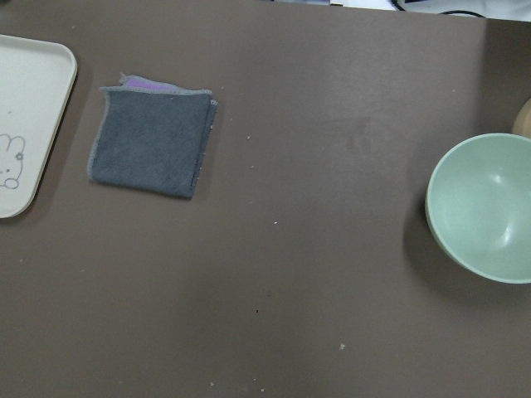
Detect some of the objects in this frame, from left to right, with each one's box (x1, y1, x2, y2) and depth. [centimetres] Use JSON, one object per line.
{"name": "white tray", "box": [0, 35, 76, 218], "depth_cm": 47.3}
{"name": "gray cloth", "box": [87, 86, 217, 198], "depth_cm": 43.1}
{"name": "light green bowl", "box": [426, 133, 531, 284], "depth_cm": 37.9}

